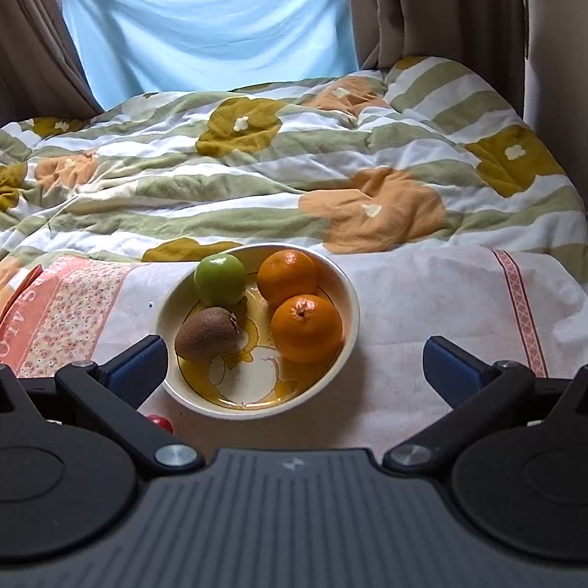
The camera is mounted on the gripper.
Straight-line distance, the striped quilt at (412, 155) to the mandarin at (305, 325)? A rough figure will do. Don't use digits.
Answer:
Twenty-four inches
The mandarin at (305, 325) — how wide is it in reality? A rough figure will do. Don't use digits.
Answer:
Two inches
